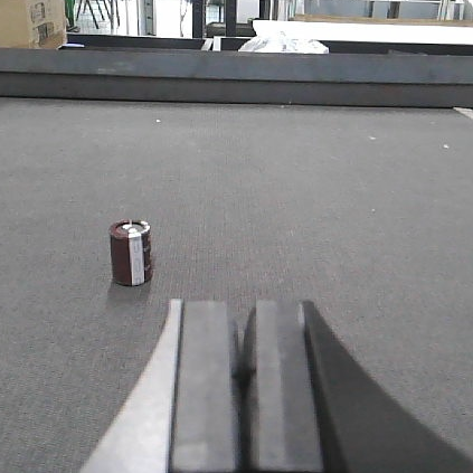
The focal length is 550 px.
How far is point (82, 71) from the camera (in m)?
0.907
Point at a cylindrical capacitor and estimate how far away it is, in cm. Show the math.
Pixel: (131, 247)
Endpoints: (129, 220), (133, 286)
Apparent size = √((133 - 129)² + (286 - 220)²) = 66 px
Real size ≈ 5.0 cm
Distance from the camera = focal length · real size / apparent size = 550 · 5.0 / 66 = 41.7 cm
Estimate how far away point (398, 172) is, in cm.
65.0
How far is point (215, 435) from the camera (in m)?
0.080
